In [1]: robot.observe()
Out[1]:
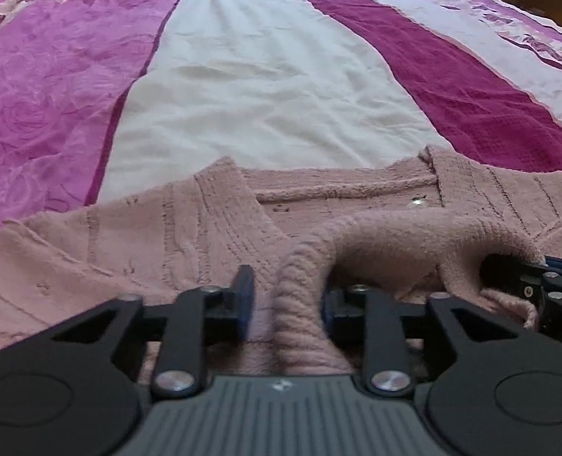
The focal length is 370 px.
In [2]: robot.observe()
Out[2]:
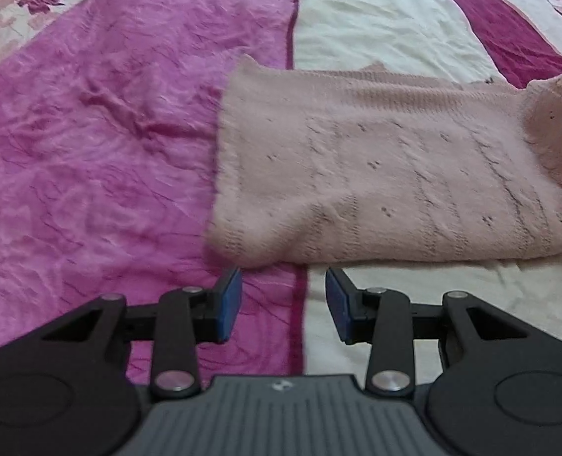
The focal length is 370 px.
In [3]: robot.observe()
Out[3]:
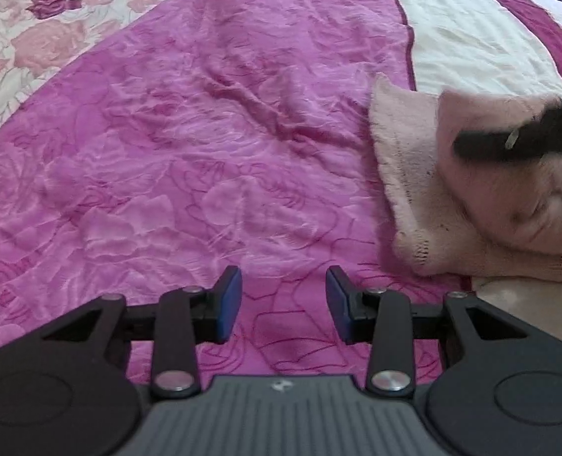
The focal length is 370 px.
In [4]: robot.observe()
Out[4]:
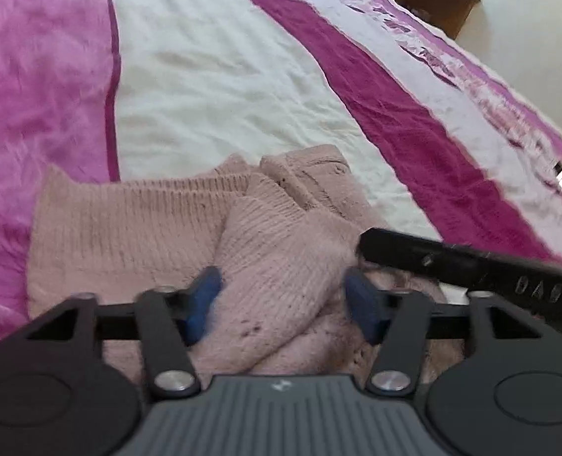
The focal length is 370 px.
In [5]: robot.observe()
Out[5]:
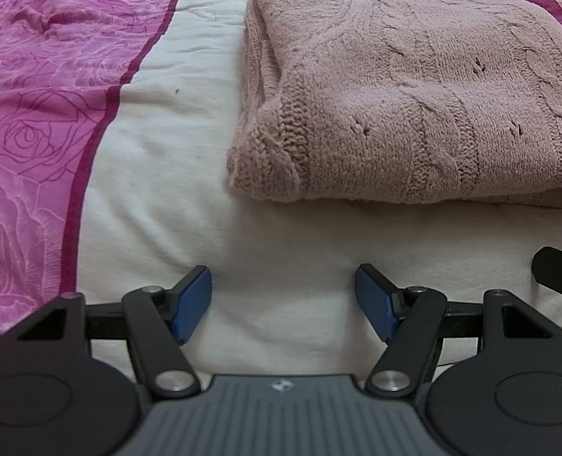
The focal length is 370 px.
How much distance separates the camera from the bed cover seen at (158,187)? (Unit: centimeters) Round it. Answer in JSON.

{"value_cm": 16}

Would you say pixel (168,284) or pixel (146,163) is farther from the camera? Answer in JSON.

{"value": "pixel (146,163)"}

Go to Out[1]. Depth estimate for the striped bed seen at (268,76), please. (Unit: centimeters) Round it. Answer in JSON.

{"value_cm": 37}

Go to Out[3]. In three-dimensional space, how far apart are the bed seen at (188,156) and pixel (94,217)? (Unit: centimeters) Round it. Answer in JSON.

{"value_cm": 9}

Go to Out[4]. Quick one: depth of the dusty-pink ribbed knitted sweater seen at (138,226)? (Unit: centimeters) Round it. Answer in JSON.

{"value_cm": 20}

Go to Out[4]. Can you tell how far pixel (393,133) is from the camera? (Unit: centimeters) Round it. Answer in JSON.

{"value_cm": 45}

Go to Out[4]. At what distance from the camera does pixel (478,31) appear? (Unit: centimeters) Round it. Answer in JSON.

{"value_cm": 188}

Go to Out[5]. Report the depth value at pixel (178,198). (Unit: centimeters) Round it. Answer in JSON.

{"value_cm": 16}

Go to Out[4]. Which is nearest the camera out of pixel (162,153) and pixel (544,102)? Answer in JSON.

{"value": "pixel (162,153)"}

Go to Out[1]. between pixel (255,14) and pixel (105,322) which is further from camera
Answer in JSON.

{"value": "pixel (255,14)"}

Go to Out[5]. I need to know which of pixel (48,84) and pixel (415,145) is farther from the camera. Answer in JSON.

{"value": "pixel (48,84)"}

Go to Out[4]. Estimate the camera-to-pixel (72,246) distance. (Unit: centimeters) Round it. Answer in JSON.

{"value_cm": 17}

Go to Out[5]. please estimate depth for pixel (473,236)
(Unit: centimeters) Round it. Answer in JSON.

{"value_cm": 16}

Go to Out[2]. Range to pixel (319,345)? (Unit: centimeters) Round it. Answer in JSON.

{"value_cm": 20}

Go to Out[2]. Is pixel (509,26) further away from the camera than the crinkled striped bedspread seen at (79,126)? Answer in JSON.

{"value": true}

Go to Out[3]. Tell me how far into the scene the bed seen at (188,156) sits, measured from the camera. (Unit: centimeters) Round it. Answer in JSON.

{"value_cm": 29}

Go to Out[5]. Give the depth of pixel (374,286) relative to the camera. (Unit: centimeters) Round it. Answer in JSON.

{"value_cm": 12}

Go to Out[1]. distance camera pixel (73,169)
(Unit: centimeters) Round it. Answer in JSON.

{"value_cm": 25}

